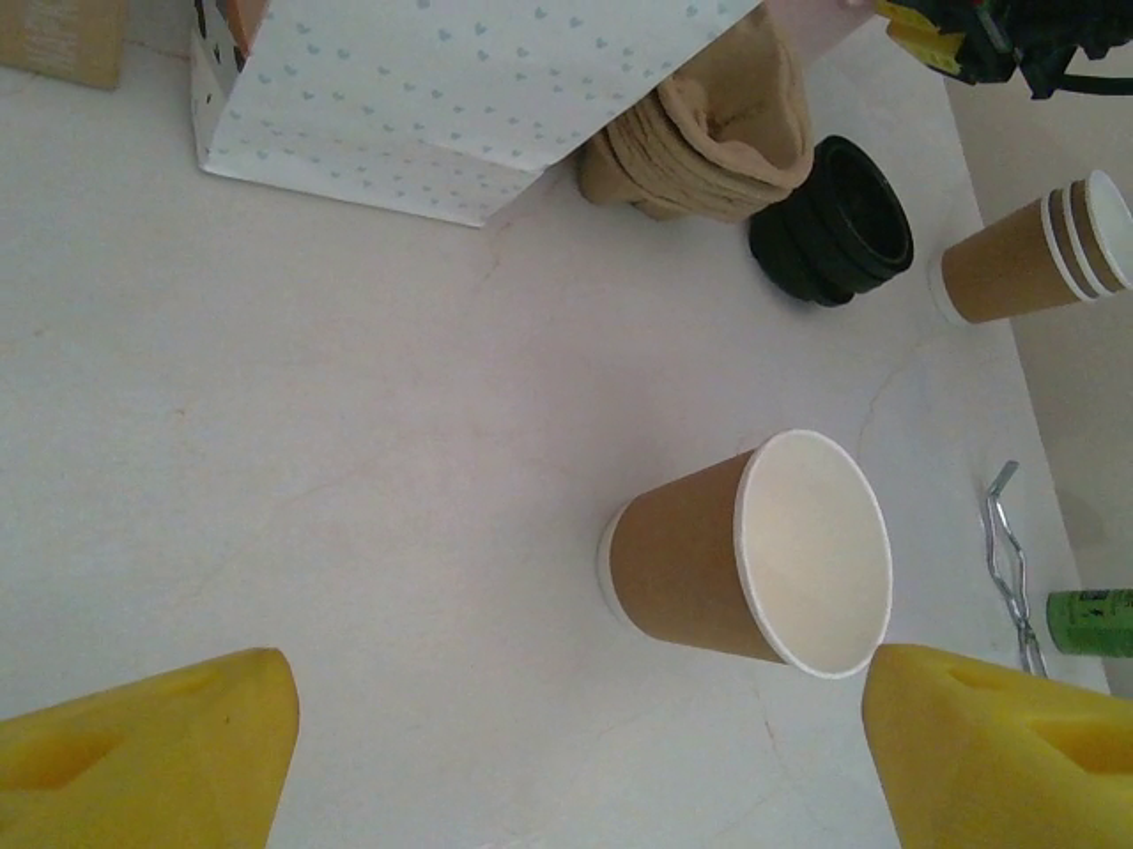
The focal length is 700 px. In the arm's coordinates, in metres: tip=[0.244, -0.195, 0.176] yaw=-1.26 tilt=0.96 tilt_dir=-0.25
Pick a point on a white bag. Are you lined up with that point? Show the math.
White bag: pixel (422, 107)
Where the gripper would land if lowered straight down: (267, 669)
Gap right in the image ≈ 0.009 m
Gap up in the image ≈ 0.167 m
Image right, in the arm's axes = (cos(yaw), sin(yaw)) = (cos(-1.26), sin(-1.26)) = (0.306, -0.952)
Image up, in the arm's axes = (-sin(yaw), cos(yaw)) = (0.952, 0.306)
Move = gap right × image right + gap up × image up = 0.009 × (0.306, -0.952) + 0.167 × (0.952, 0.306) = (0.162, 0.043) m
Target = tip + move = (0.244, -0.195) + (0.162, 0.043) = (0.406, -0.152) m
Length of the move = √(0.162² + 0.043²) = 0.168 m
Lined up (within 0.02 m)? 0.168 ≥ 0.02, so no
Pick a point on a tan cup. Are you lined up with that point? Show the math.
Tan cup: pixel (765, 529)
Where the gripper would land if lowered straight down: (267, 669)
Gap right in the image ≈ 0.186 m
Gap up in the image ≈ 0.054 m
Image right, in the arm's axes = (cos(yaw), sin(yaw)) = (cos(-1.26), sin(-1.26)) = (0.306, -0.952)
Image up, in the arm's axes = (-sin(yaw), cos(yaw)) = (0.952, 0.306)
Move = gap right × image right + gap up × image up = 0.186 × (0.306, -0.952) + 0.054 × (0.952, 0.306) = (0.108, -0.161) m
Target = tip + move = (0.244, -0.195) + (0.108, -0.161) = (0.352, -0.356) m
Length of the move = √(0.108² + (-0.161)²) = 0.194 m
Lined up (within 0.02 m)? 0.194 ≥ 0.02, so no
